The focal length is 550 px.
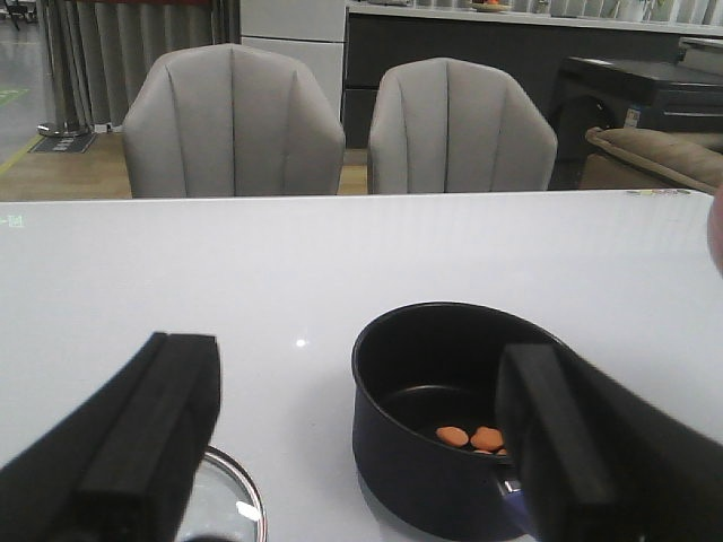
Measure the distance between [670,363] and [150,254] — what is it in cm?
59.4

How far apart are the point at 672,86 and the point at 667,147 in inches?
14.27

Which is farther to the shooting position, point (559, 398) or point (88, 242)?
point (88, 242)

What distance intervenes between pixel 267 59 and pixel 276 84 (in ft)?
0.215

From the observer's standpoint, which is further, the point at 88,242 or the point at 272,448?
the point at 88,242

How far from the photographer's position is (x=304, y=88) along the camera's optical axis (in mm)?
1288

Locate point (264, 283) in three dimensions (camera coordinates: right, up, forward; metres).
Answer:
(-0.114, -0.044, 0.645)

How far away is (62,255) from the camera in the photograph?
667 mm

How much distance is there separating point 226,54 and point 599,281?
97.6 cm

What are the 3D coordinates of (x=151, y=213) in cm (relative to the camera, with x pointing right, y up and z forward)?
(-30.1, 4.6, 79.4)

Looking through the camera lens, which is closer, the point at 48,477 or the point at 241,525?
the point at 48,477

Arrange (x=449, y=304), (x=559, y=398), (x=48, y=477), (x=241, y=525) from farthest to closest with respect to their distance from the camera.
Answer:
(x=449, y=304) > (x=241, y=525) > (x=559, y=398) > (x=48, y=477)

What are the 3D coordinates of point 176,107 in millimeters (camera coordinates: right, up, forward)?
(-411, 306, 1234)

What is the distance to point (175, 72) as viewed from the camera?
4.039ft

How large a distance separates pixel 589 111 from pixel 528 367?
2303mm

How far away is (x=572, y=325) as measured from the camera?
0.611 meters

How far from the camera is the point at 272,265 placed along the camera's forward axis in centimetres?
68.6

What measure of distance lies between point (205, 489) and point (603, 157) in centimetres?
175.4

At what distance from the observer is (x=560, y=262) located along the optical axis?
757 millimetres

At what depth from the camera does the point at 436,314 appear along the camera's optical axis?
458mm

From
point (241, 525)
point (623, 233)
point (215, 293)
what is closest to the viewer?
point (241, 525)

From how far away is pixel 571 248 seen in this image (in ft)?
2.617

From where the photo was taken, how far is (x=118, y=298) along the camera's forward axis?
23.44 inches
